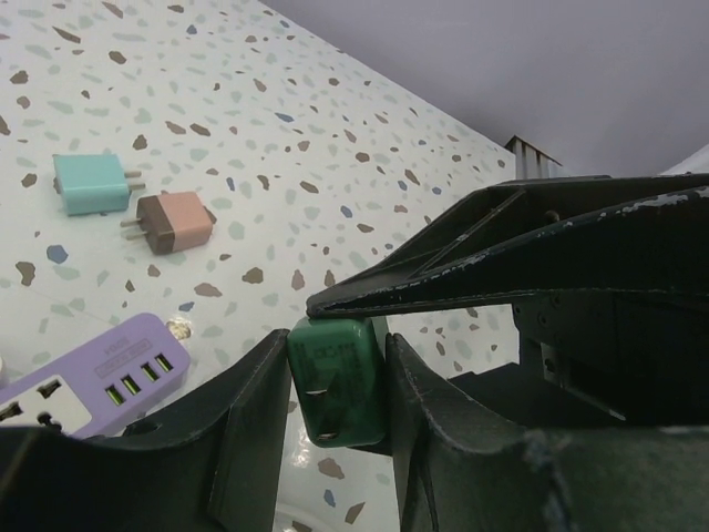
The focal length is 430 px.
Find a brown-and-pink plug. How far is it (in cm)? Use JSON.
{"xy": [175, 223], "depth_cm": 32.4}
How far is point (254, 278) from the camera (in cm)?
35.9
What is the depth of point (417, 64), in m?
0.653
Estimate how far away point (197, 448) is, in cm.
6.0
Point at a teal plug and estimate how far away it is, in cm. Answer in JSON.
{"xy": [91, 183], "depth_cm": 31.1}
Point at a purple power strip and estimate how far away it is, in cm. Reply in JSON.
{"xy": [88, 382], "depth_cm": 24.1}
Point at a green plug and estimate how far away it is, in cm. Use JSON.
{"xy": [332, 372], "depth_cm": 13.1}
